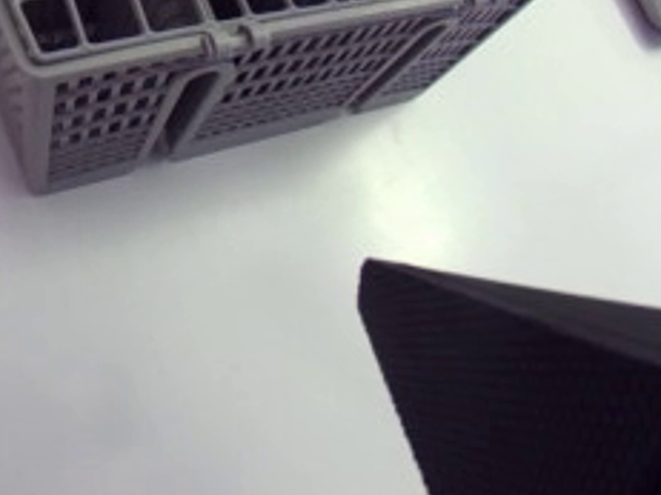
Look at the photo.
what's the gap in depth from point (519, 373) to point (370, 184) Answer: 242 mm
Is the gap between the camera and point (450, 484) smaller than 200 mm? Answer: yep
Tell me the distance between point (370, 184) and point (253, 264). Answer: 74 mm
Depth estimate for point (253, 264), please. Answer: 282 mm
